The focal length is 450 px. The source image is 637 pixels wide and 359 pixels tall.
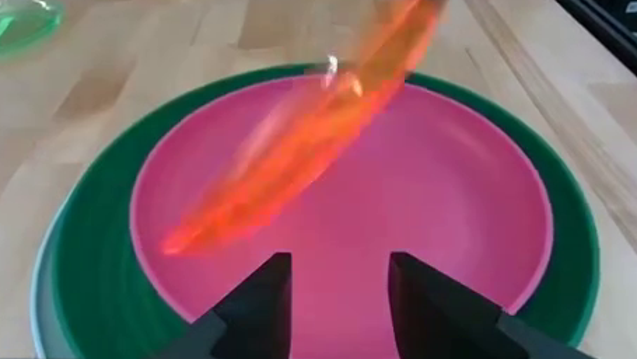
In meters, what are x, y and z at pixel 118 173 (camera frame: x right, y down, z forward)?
(-0.111, -0.003, 0.245)

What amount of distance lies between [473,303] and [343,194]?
0.17 meters

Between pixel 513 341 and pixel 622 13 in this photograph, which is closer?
pixel 513 341

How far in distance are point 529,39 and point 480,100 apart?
191 mm

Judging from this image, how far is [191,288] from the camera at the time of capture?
0.626ft

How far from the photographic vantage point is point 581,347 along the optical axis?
204 mm

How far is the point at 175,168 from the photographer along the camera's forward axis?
23.4cm

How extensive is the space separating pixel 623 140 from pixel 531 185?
0.486 ft

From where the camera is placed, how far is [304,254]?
0.22m

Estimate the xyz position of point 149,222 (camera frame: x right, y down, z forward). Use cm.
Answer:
(-7.9, 2.0, 20.8)

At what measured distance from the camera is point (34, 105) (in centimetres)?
37.3

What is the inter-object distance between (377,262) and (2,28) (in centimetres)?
51.3

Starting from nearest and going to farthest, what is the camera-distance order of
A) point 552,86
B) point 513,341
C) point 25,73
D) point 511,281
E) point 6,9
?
point 513,341
point 511,281
point 552,86
point 25,73
point 6,9

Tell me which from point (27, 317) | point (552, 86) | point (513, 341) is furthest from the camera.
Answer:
point (552, 86)

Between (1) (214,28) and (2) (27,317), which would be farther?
(1) (214,28)

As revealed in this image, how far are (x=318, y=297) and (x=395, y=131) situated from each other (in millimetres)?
109

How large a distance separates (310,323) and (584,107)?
27.4 centimetres

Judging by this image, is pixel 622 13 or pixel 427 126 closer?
pixel 427 126

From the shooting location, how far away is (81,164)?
0.31m

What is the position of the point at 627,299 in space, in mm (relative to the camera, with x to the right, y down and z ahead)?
(148, 58, 222)

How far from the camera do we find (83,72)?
0.41 m

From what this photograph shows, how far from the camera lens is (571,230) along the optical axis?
206 mm

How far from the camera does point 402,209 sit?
0.24 metres
